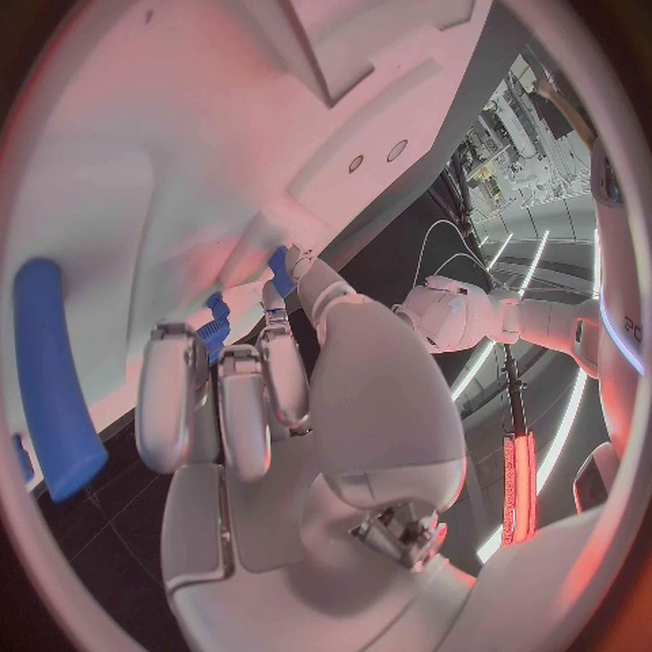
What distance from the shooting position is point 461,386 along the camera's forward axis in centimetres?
191.0

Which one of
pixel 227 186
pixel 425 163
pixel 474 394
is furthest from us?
pixel 474 394

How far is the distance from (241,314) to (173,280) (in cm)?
14.3

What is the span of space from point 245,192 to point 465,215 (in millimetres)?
743

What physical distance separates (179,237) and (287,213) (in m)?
0.07

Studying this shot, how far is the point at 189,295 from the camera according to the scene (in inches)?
3.91

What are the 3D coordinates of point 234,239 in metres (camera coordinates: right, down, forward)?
(-0.051, -0.041, 0.096)

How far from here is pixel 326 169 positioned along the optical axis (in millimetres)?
89

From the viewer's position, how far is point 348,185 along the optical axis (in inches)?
4.80

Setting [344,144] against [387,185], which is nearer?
[344,144]

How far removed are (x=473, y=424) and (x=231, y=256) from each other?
3.35 m

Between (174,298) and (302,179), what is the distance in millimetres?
93

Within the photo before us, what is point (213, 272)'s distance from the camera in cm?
10.4

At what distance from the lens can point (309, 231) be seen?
0.16 metres

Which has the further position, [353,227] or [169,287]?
[353,227]

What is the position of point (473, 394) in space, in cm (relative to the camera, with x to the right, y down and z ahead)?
(268.0, 96.1, 246.4)

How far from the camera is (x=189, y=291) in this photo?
0.317 feet

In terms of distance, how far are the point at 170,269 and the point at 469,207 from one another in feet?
2.56

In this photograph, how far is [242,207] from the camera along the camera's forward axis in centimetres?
8.0

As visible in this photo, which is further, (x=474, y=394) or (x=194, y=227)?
(x=474, y=394)

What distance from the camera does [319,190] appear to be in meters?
0.10

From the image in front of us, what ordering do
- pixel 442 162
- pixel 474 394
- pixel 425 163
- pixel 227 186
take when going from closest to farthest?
pixel 227 186 < pixel 425 163 < pixel 442 162 < pixel 474 394

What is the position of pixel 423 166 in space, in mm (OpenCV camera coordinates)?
(173, -216, 234)
